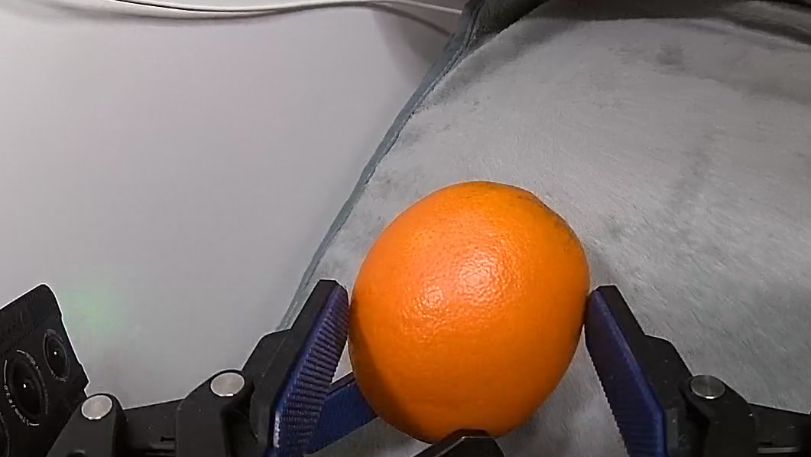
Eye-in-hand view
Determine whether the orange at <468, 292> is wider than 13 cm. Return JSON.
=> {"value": false}
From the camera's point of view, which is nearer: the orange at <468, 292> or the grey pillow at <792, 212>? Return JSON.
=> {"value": "orange"}
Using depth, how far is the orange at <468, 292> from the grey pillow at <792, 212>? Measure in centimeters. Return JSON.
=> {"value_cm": 13.1}
